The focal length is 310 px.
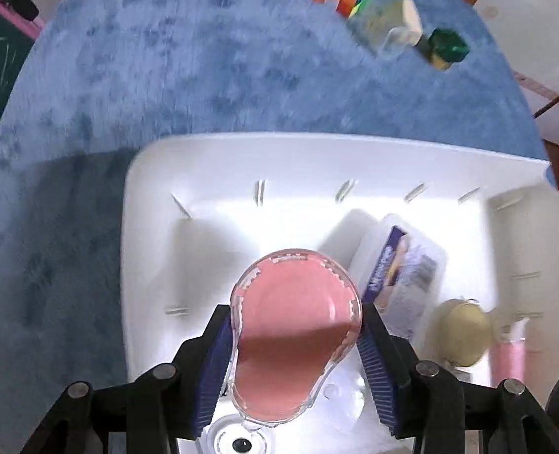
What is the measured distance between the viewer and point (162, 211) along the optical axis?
0.166m

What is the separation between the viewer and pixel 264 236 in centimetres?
21.3

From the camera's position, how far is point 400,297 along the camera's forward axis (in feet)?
0.554

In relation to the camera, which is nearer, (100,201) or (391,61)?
(100,201)

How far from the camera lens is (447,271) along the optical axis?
0.222 meters

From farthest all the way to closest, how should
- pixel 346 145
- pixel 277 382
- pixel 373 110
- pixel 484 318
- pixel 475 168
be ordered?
pixel 373 110 → pixel 484 318 → pixel 475 168 → pixel 346 145 → pixel 277 382

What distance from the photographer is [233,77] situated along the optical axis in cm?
24.3

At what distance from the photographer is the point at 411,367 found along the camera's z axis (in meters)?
0.073

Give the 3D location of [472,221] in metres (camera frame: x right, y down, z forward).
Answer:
(0.172, -0.006, 0.234)

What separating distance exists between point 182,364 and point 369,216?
0.180 meters

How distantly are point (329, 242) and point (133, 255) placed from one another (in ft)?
0.448

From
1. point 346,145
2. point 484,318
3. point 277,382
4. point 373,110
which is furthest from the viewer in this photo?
point 373,110

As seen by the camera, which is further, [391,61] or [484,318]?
[391,61]

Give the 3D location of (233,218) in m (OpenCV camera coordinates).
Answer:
(-0.032, -0.006, 0.213)

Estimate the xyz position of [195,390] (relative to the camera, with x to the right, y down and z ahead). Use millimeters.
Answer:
(-22, 42, 69)

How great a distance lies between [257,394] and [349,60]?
0.288 m

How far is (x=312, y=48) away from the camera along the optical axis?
0.855 ft

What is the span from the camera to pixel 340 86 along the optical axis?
0.826ft

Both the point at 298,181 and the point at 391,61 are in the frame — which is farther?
the point at 391,61

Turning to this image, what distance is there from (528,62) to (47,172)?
129.3 centimetres

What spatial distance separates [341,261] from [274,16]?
0.260m

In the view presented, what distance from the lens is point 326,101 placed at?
0.807 ft

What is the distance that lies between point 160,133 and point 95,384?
200 mm
